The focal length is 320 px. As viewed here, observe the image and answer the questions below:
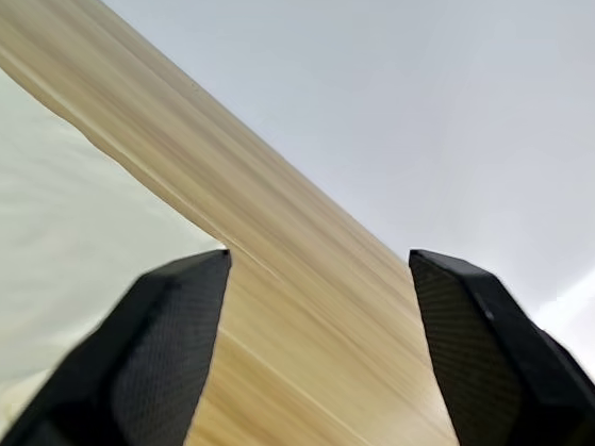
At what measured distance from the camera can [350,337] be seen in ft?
1.175

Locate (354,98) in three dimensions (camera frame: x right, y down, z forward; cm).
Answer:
(9.4, -20.5, 54.3)

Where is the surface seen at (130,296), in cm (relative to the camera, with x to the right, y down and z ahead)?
(-3.4, 1.5, 6.3)

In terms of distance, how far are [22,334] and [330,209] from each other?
1.626 feet

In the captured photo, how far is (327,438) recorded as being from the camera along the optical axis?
0.242 m

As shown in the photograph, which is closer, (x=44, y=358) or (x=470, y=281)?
(x=470, y=281)

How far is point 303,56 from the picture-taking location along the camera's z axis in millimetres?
523

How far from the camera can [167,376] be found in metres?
0.064

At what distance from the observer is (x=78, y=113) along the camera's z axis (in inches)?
12.48

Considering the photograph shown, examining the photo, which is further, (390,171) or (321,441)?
(390,171)

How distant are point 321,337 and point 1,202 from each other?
28.3 cm

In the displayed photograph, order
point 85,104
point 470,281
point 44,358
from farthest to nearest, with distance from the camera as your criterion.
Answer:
1. point 85,104
2. point 44,358
3. point 470,281

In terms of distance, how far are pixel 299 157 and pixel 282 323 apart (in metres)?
0.374

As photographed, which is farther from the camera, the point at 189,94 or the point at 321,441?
the point at 189,94

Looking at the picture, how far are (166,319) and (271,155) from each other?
1.782ft

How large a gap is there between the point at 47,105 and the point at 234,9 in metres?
0.329

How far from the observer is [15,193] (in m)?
0.222

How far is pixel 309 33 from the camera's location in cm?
51.0

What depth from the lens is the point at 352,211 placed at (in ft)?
2.107

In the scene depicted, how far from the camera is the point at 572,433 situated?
4.7 centimetres

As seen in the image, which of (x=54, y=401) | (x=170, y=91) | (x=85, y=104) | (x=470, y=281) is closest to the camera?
(x=54, y=401)

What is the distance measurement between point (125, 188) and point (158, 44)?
14.37 inches

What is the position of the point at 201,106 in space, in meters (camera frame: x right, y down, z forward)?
(-0.152, -0.184, 0.517)
